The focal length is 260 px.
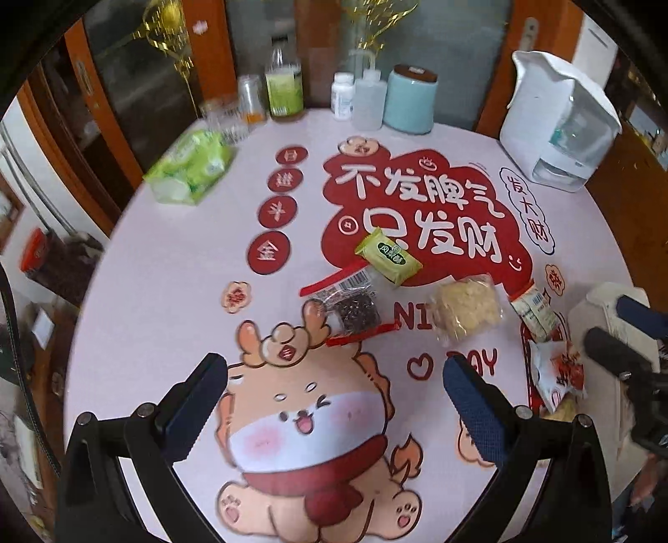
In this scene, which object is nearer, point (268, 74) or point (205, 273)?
point (205, 273)

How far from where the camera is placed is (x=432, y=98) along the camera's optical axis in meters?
0.375

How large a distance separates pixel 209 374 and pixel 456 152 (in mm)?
544

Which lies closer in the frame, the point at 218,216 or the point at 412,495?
the point at 412,495

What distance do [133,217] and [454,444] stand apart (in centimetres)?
57.0

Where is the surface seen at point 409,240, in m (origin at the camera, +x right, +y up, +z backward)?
(0.101, 0.055, -0.319)

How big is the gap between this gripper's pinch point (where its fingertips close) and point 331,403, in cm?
12.8

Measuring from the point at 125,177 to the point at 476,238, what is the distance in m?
1.081

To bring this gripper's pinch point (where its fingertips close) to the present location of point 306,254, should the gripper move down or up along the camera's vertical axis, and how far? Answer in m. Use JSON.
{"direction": "up", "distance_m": 0.069}

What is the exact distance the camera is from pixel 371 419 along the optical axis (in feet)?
0.730

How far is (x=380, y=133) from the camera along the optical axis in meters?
0.443

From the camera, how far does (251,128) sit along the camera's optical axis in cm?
44.8

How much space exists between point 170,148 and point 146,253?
1.812ft

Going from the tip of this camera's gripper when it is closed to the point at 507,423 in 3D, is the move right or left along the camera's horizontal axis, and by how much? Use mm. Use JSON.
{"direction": "right", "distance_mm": 55}

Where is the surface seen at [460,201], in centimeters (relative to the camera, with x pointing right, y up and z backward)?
(20.5, 12.9, -35.8)

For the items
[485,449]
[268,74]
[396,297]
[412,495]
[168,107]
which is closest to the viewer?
[485,449]

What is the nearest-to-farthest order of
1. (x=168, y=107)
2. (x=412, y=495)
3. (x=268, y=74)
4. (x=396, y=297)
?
1. (x=412, y=495)
2. (x=396, y=297)
3. (x=268, y=74)
4. (x=168, y=107)

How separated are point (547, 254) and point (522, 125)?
0.289 metres

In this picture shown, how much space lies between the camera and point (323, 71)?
0.425m

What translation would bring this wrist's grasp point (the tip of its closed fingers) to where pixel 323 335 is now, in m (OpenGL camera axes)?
(-0.008, -0.019, -0.131)

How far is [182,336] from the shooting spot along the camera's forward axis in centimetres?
25.5

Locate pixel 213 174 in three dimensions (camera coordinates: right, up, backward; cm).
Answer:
(-19.3, 17.6, -35.8)

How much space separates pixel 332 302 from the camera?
0.278 m

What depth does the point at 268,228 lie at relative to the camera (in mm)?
325

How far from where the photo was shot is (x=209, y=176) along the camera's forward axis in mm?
353

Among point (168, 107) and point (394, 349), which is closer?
point (394, 349)

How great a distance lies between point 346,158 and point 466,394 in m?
0.404
